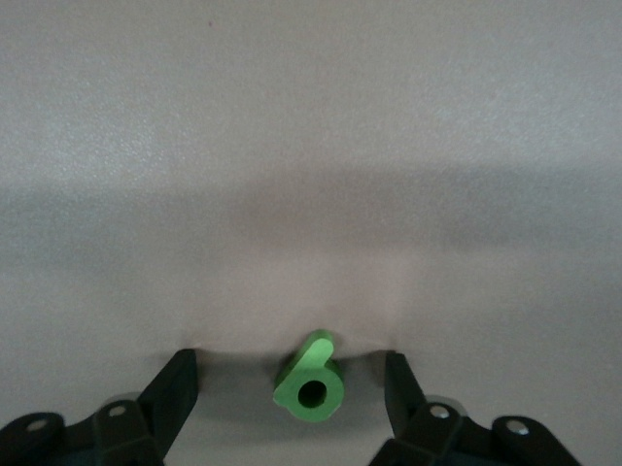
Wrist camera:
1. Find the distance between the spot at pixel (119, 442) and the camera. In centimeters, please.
9.0cm
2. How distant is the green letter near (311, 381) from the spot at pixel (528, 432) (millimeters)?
76mm
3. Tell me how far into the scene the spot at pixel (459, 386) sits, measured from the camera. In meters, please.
0.151m
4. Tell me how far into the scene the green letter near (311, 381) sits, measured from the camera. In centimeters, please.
14.7cm
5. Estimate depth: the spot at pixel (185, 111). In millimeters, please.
132mm
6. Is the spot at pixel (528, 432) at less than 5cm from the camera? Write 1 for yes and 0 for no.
0
